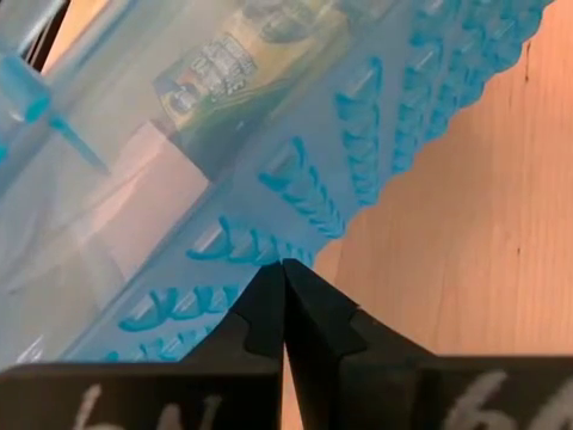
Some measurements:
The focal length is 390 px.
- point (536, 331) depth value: 157 mm
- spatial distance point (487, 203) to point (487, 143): 29 mm
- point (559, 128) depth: 175 mm
